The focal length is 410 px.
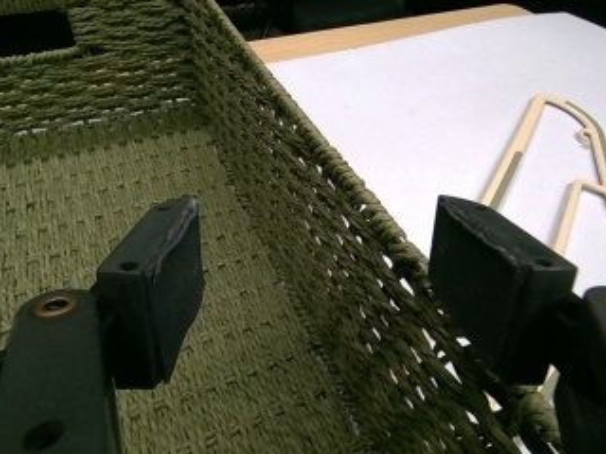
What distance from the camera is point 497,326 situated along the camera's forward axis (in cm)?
8.2

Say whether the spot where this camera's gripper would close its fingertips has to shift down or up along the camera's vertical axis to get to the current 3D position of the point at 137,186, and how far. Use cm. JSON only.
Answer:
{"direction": "up", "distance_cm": 2.6}

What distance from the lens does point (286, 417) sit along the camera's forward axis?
205mm

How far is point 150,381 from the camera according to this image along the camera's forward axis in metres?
0.076

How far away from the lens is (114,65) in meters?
0.325

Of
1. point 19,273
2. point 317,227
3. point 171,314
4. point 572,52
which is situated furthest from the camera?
point 572,52

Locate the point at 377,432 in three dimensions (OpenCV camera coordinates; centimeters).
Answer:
(3.4, 9.4, 18.8)

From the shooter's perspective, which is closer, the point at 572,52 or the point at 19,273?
the point at 19,273

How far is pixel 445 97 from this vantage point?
44.2 centimetres

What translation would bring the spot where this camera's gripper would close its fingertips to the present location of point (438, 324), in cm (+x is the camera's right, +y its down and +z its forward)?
(3.6, 3.2, 0.7)

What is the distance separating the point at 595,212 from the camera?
0.337 meters

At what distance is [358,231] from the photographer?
160 millimetres

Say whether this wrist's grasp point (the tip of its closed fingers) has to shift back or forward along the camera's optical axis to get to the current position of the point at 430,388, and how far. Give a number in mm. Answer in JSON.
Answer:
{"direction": "forward", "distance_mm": 33}

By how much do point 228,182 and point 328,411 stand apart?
0.599ft

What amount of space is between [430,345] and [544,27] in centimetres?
65.5

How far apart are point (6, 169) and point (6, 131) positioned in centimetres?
4.0

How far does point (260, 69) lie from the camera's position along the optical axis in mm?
214

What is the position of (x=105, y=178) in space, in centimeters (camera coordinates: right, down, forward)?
(-15.0, -3.7, 30.8)

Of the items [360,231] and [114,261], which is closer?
[114,261]

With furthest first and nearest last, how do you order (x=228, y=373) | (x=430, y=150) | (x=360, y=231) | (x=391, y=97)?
(x=391, y=97) > (x=430, y=150) > (x=228, y=373) > (x=360, y=231)

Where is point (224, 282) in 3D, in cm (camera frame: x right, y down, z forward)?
(-4.9, 3.5, 25.4)

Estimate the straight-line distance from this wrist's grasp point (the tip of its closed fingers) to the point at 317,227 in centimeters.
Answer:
8.6

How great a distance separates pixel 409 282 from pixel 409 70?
1.324 ft

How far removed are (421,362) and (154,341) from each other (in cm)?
9.9

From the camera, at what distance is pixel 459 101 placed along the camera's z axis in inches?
17.34

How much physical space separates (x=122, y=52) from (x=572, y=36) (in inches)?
23.82

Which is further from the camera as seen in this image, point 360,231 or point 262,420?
point 262,420
